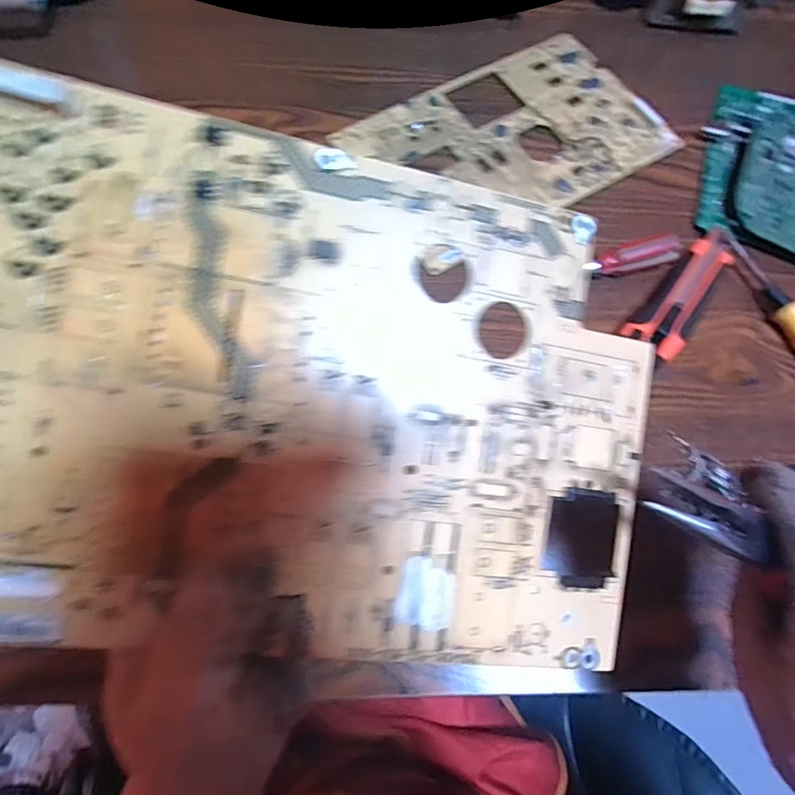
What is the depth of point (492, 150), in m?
0.422
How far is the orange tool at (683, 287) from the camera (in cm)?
37.5
